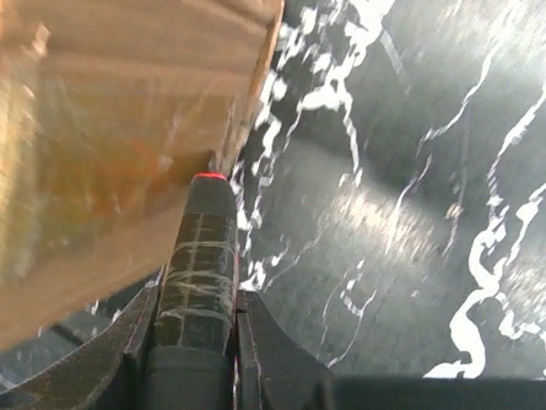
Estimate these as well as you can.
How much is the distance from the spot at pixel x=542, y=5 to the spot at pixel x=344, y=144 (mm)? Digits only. 103
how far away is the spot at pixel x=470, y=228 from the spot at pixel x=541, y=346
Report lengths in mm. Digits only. 69
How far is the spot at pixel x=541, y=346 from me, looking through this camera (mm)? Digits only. 270
